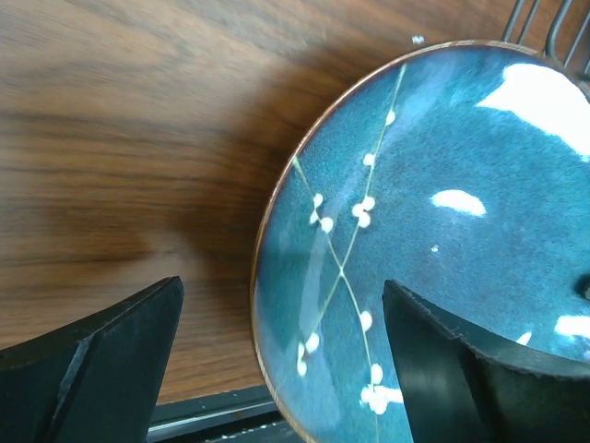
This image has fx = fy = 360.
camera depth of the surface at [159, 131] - 5.7 inches
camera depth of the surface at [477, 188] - 7.7 inches
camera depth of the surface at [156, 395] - 4.7 inches
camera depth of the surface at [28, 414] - 2.5 inches
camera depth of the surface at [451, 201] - 7.7 inches
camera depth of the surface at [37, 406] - 2.6 inches
